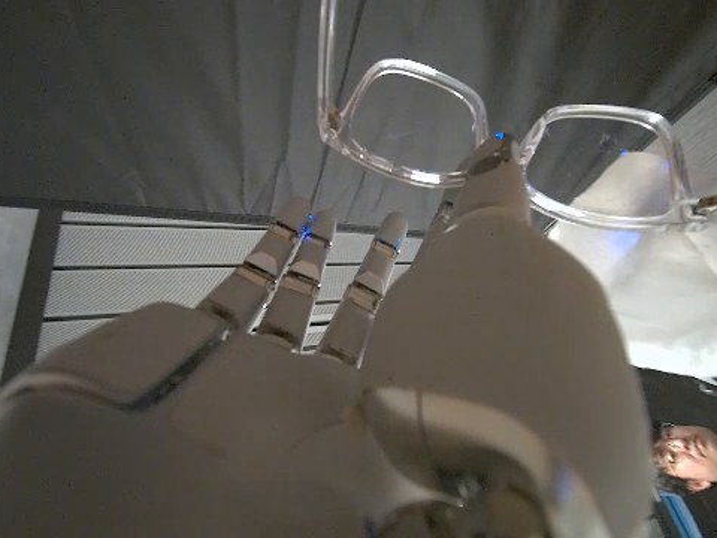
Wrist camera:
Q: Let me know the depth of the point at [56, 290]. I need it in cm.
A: around 122.0 cm
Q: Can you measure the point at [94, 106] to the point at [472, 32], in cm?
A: around 61.6 cm
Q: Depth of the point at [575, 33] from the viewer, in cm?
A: around 58.2 cm
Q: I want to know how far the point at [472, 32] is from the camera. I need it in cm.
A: around 54.6 cm
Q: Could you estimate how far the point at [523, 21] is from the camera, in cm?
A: around 54.8 cm
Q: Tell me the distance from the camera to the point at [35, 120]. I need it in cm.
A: around 54.0 cm
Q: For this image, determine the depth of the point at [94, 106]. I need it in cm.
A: around 53.8 cm
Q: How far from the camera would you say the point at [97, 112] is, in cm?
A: around 54.7 cm
